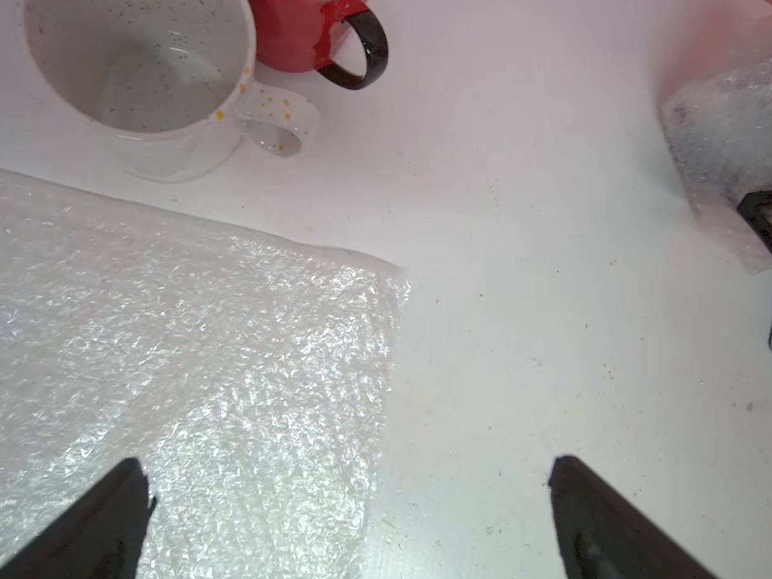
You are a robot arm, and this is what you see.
How deep is the white speckled mug at (137, 43) relative to the fingertips, in the gripper's pointing direction, in cm? 20.2
Teleop check: in the wrist view, should I jog up or down to line up with the white speckled mug at (137, 43), and how far, in cm? Positive means up. 7.5
How far must I translate sideways so my jaws align with the white speckled mug at (137, 43), in cm? Positive means right. -11.8
